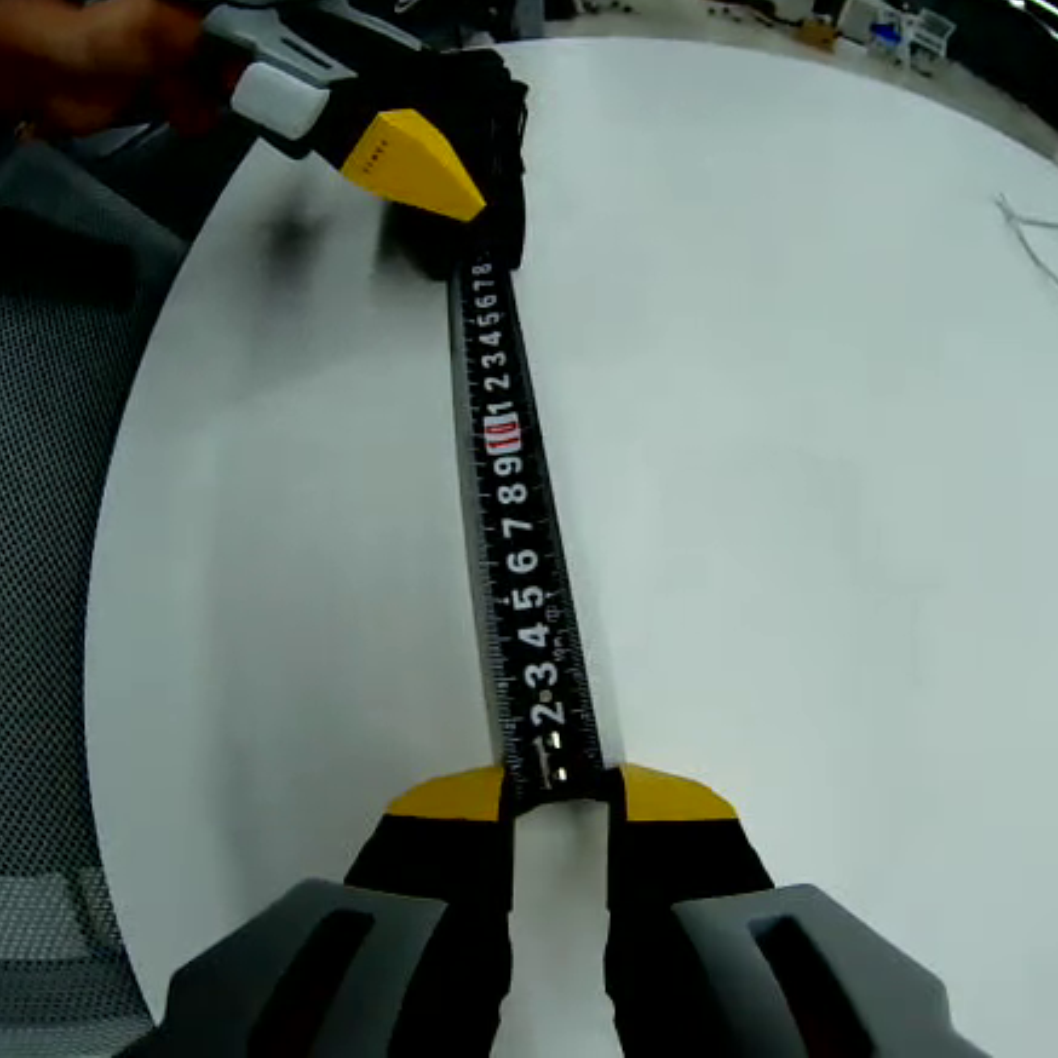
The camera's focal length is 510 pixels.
Does the tape measure measure less than 1 centimeter from side to side? Answer in JSON.
Answer: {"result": false}
